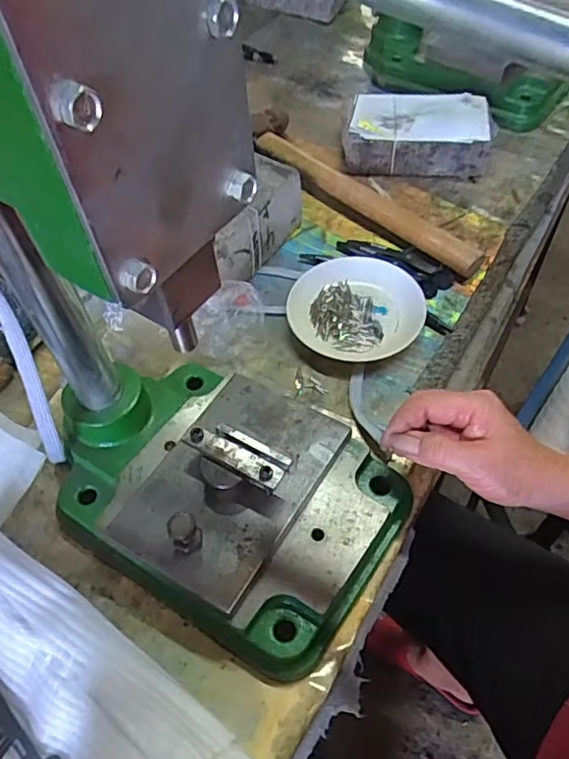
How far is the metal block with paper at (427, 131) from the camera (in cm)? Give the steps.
Opposite edges: (342, 134), (494, 136)
Actual span ≈ 16.7 cm
Apparent span = sqrt((494 - 342)^2 + (136 - 134)^2) = 152 px
Focal length ≈ 580 px
Depth = focal length * actual span / apparent span = 580 * 16.7 / 152 = 63.7 cm
